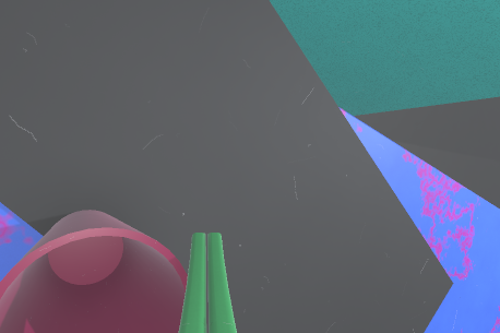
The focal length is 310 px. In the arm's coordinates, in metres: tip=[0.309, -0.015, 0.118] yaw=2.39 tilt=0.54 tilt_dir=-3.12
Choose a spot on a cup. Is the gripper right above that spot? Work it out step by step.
Cup: at (85, 301)
Going straight down, the gripper lands at: (155, 207)
Offset right in the picture ≈ -0.051 m
Offset up in the picture ≈ -0.050 m
Picture right, in the arm's axes = (cos(yaw), sin(yaw)) = (cos(2.39), sin(2.39)) = (-0.731, 0.683)
Picture up, in the arm's axes = (-sin(yaw), cos(yaw)) = (-0.683, -0.731)
Move = offset right × picture right + offset up × picture up = -0.051 × (-0.731, 0.683) + (-0.050) × (-0.683, -0.731) = (0.071, 0.002) m
New position = tip + move = (0.309, -0.015) + (0.071, 0.002) = (0.380, -0.013) m
Length of the move = √(0.071² + 0.002²) = 0.071 m
Lined up (within 0.02 m)? 0.071 ≥ 0.02, so no
